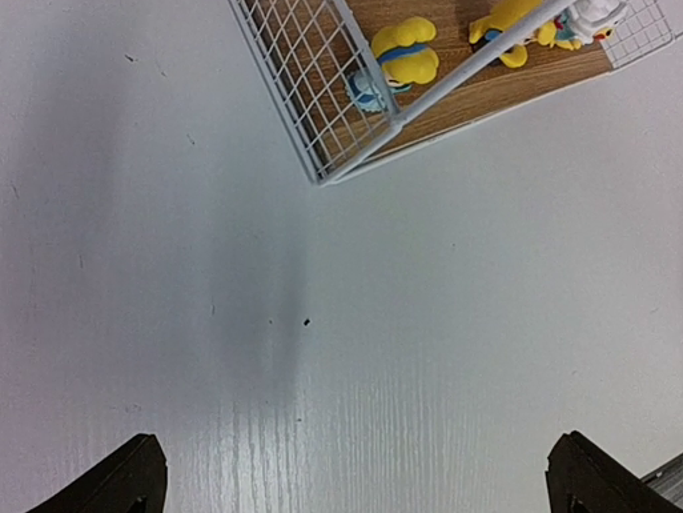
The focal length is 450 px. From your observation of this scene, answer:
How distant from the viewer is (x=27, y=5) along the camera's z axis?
0.171 meters

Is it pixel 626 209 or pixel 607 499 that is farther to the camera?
pixel 626 209

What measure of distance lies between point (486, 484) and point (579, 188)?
0.212m

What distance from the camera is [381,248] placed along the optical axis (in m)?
0.230

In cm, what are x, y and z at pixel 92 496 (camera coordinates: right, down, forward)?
(-4.6, 4.5, 6.7)

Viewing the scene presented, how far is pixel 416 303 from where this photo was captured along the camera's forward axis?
0.769 feet

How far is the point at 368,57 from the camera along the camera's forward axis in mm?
143

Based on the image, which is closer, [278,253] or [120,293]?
[120,293]

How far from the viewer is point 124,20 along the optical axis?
191 mm

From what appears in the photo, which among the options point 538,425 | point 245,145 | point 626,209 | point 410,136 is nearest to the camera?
point 245,145

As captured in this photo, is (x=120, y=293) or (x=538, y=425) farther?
(x=538, y=425)

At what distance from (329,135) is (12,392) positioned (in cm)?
19.1

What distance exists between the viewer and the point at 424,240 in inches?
9.46

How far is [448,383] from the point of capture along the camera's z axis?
237 millimetres

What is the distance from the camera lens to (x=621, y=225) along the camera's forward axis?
1.023 ft

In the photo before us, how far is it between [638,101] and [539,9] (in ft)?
1.222

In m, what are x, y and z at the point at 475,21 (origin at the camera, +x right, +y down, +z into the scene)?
(0.082, -0.143, 0.244)

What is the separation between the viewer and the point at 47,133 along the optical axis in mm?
175

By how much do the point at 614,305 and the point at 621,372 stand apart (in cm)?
5.4

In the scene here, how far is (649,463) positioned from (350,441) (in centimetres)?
29.5

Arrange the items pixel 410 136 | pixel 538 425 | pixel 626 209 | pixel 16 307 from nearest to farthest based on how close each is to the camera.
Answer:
1. pixel 16 307
2. pixel 410 136
3. pixel 538 425
4. pixel 626 209

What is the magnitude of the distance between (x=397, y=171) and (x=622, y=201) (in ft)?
0.693

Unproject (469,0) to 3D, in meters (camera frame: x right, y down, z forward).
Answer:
(0.084, -0.170, 0.261)
